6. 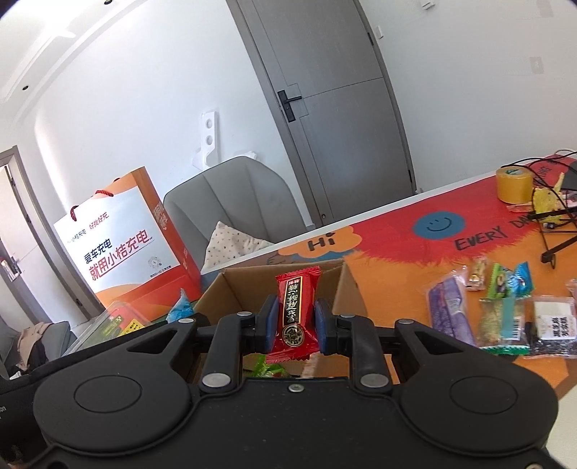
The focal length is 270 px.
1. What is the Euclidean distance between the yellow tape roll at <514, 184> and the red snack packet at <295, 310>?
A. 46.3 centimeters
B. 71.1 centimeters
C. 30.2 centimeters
A. 46.3 centimeters
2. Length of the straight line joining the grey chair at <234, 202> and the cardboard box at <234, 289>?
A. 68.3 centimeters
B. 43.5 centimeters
A. 68.3 centimeters
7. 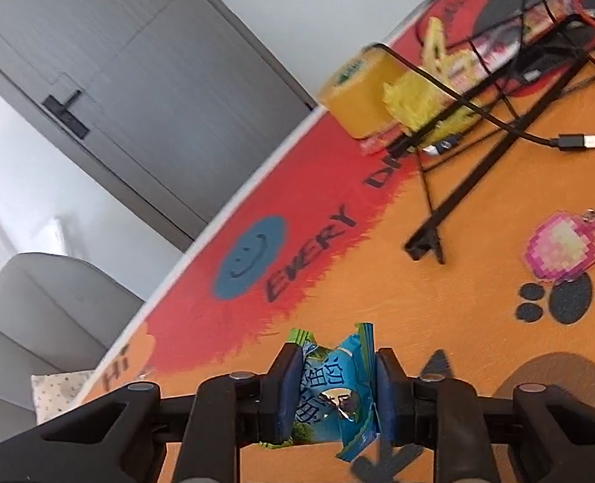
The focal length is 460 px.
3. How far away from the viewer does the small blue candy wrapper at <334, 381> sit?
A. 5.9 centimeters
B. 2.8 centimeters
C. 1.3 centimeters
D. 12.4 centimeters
D. 12.4 centimeters
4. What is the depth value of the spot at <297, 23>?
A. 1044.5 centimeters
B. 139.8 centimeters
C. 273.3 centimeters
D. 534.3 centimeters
B. 139.8 centimeters
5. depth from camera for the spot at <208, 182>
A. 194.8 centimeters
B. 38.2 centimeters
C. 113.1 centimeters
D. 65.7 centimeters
A. 194.8 centimeters
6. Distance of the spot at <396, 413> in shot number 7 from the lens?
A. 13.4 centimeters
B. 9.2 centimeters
B. 9.2 centimeters
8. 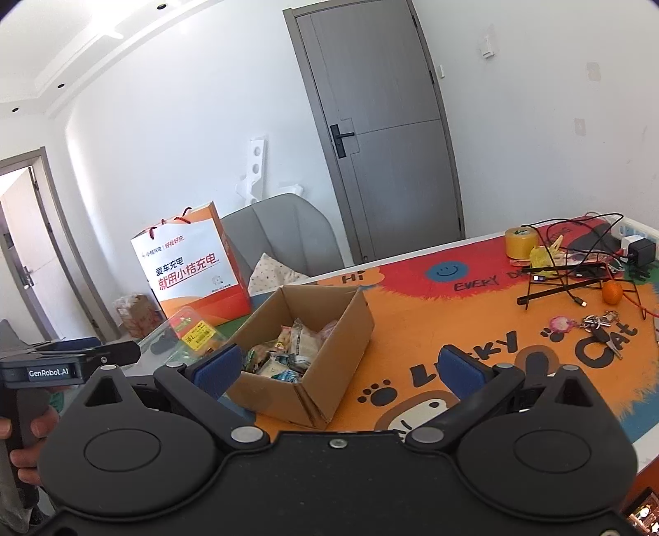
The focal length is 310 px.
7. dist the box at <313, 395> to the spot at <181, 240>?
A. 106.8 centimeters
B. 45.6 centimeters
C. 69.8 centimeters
B. 45.6 centimeters
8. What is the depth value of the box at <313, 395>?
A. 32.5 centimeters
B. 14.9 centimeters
A. 32.5 centimeters
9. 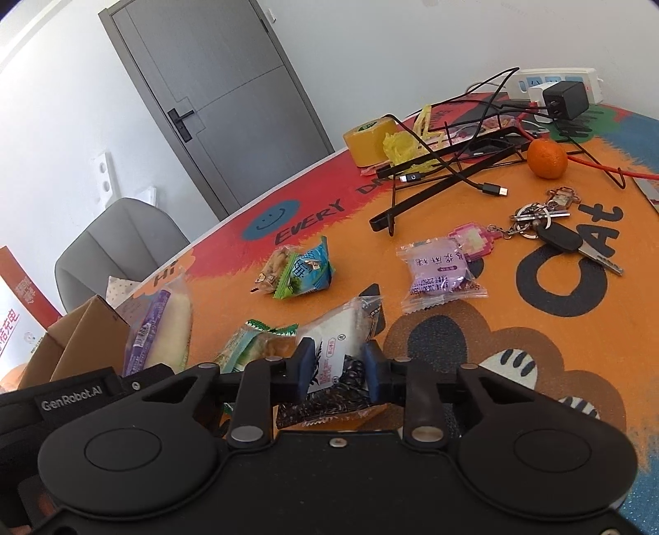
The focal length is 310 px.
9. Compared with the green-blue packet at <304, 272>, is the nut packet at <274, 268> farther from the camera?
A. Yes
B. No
A. Yes
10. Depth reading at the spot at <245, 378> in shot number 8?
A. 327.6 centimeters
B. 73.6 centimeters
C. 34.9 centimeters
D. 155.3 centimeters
C. 34.9 centimeters
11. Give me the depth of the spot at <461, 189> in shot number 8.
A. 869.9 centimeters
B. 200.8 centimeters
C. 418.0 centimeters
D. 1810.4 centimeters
B. 200.8 centimeters
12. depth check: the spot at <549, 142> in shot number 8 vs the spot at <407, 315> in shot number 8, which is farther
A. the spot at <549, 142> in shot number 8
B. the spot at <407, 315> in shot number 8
A. the spot at <549, 142> in shot number 8
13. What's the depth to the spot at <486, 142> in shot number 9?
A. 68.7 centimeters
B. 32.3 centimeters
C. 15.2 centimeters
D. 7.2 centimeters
B. 32.3 centimeters
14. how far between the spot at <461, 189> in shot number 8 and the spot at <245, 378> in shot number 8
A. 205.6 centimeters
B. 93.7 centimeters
A. 205.6 centimeters
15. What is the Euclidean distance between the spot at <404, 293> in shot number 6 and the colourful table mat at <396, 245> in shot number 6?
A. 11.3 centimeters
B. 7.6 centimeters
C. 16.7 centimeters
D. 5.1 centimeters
A. 11.3 centimeters
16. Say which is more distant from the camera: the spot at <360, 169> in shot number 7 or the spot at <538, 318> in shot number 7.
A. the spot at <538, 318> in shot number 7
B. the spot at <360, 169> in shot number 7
B. the spot at <360, 169> in shot number 7
